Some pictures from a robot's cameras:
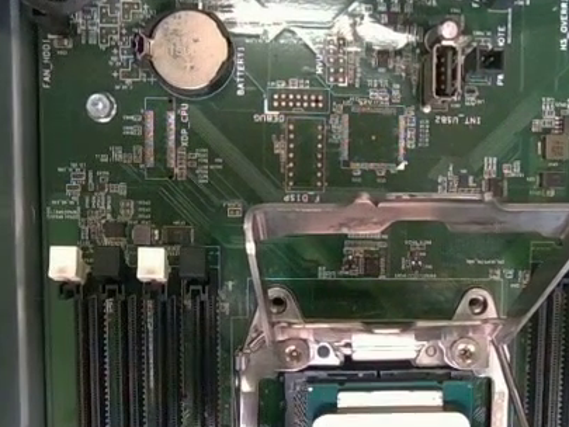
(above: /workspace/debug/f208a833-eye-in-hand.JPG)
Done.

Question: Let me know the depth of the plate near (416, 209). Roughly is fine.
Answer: 92 mm

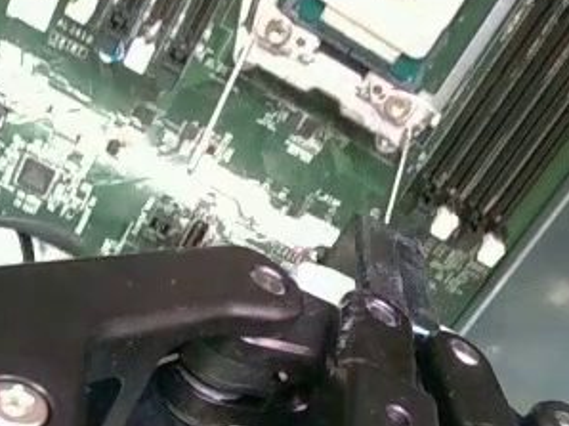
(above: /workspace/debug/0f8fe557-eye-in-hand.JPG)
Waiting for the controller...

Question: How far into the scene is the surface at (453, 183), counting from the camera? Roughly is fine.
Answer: 271 mm

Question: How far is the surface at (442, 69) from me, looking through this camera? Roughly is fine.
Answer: 261 mm

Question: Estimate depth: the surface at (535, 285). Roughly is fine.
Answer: 259 mm

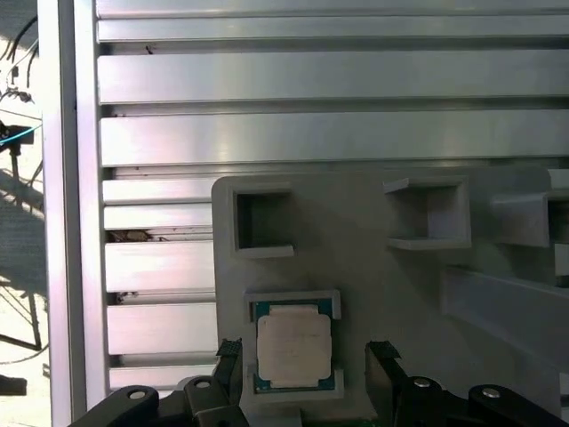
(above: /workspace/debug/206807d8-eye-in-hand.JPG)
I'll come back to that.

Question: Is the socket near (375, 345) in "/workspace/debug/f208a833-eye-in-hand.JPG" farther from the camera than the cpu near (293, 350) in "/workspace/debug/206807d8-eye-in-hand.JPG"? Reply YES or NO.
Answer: NO

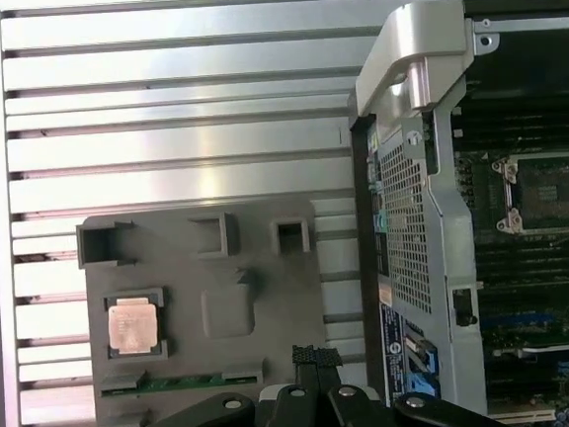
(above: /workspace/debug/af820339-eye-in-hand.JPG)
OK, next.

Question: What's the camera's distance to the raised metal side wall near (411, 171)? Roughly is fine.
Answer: 250 mm

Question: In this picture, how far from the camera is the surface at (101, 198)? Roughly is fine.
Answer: 376 mm

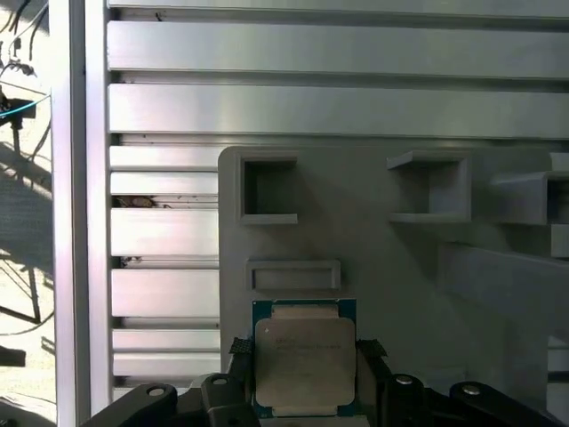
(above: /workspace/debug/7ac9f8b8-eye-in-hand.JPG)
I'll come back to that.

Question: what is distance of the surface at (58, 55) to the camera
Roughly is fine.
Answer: 220 mm

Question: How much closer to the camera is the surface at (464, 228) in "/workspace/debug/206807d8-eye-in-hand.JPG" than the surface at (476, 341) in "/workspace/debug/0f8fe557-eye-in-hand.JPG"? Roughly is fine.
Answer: 95 mm

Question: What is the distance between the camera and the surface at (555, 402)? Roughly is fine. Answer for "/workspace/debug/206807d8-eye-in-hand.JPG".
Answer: 226 mm

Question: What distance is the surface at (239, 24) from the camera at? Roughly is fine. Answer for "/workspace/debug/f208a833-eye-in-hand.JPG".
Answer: 155 mm

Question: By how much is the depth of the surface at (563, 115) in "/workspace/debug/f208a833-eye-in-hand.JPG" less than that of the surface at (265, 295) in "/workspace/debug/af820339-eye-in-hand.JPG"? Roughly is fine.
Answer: 216 mm

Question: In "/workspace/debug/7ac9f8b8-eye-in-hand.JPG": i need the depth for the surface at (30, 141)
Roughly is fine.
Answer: 1026 mm

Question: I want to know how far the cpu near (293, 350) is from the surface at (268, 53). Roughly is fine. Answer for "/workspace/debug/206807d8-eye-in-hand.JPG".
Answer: 184 mm

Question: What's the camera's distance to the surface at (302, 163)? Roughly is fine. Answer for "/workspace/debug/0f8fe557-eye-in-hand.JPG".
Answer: 274 mm

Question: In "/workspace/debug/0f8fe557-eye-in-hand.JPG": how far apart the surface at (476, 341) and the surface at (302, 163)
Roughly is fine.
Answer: 92 mm

